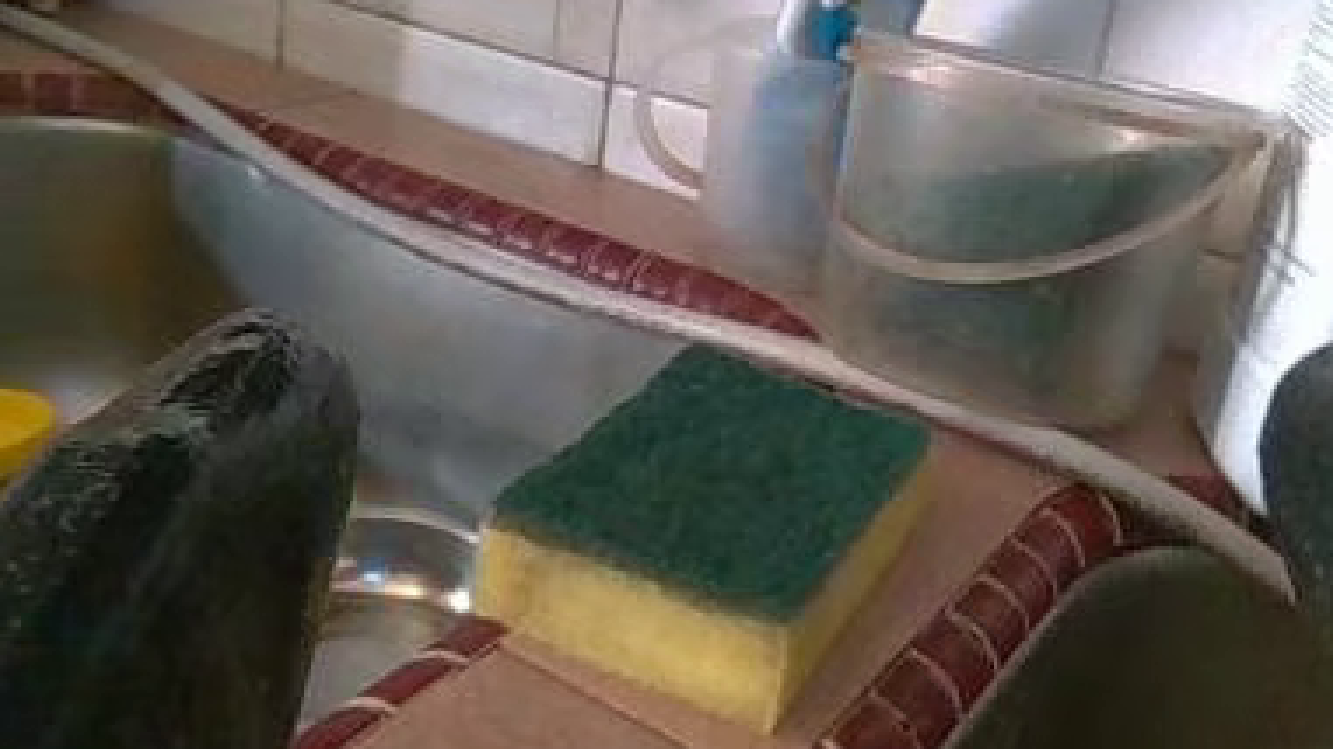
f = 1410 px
Q: Hey, how wide's the sponge at pixel column 704, row 540 in cm? Format: JSON
A: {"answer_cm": 7.1}
Q: Estimate the distance between the camera and the sponge at pixel column 704, row 540. Measure in cm. Format: JSON
A: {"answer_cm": 27.1}
